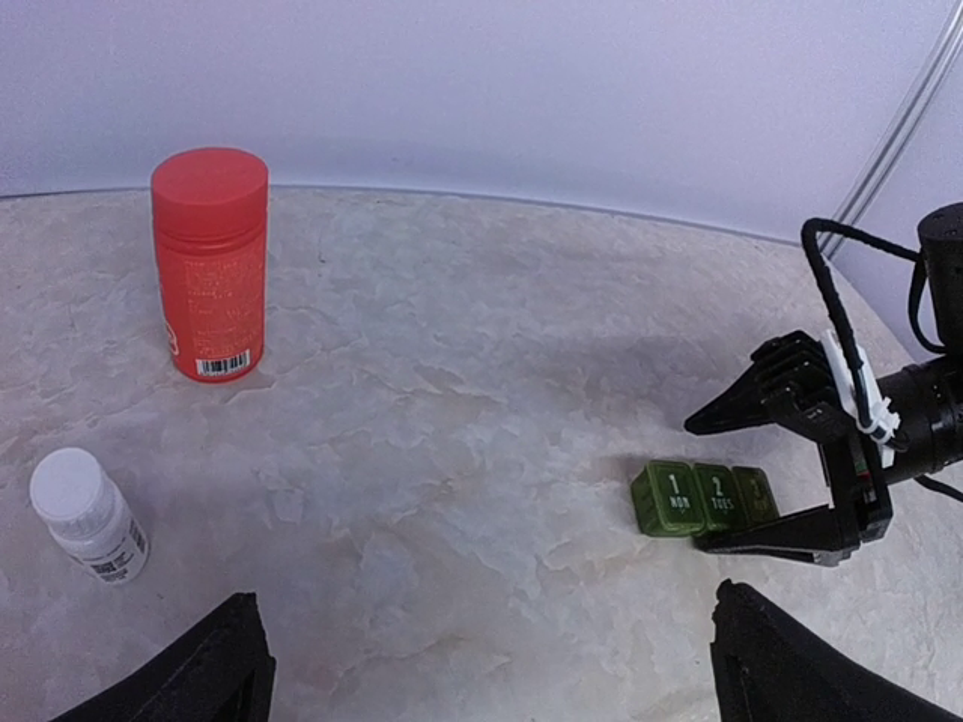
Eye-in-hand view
<question>Which side, right or left, should the arm veer to deliberately nudge the red cap at (208, 191)?</question>
<answer>left</answer>
<question>If your eyes travel up the frame, which of the thin lid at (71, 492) or the red cap at (208, 191) is the final one they meet?</question>
<answer>the red cap</answer>
<question>To set a sponge in the same half of the image as the red cap at (208, 191), should the robot put it in the right or left half?</question>
<answer>left</answer>
<question>To move the thin lid to the centre of the picture, should it be slid right or left?</question>
<answer>right</answer>
<question>If the camera had to dodge the thin lid, which way should it dodge, right or left?</question>
<answer>right</answer>
